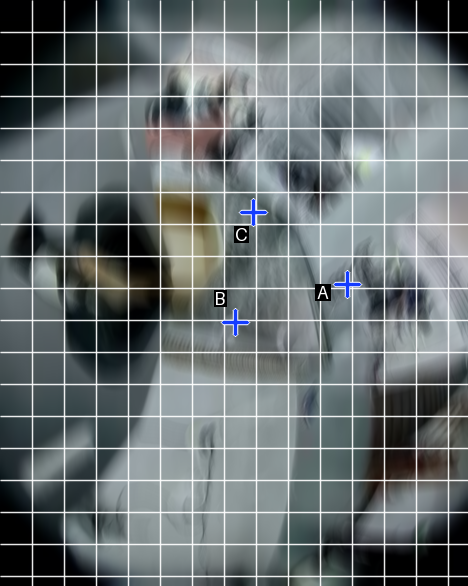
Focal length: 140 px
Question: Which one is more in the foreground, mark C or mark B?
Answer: mark B

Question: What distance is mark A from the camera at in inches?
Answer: 31.0

